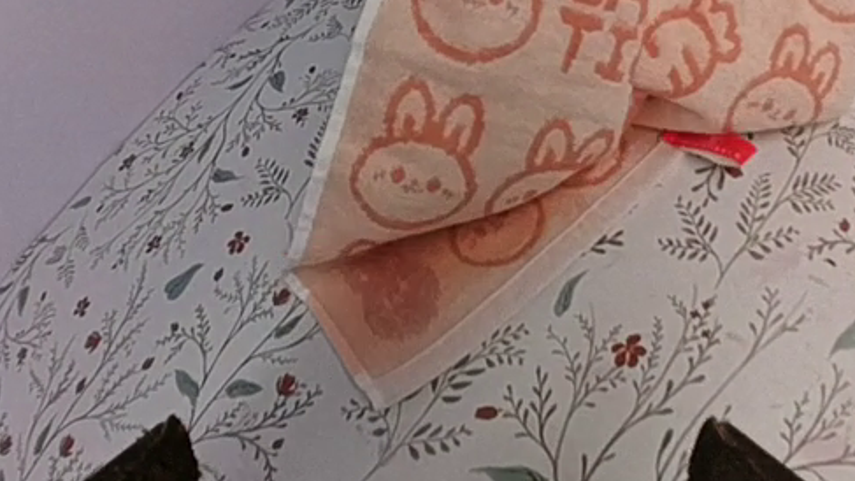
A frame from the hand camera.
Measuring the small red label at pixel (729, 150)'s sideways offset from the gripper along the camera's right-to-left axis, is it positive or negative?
Negative
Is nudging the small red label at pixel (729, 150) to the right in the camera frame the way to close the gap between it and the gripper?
No
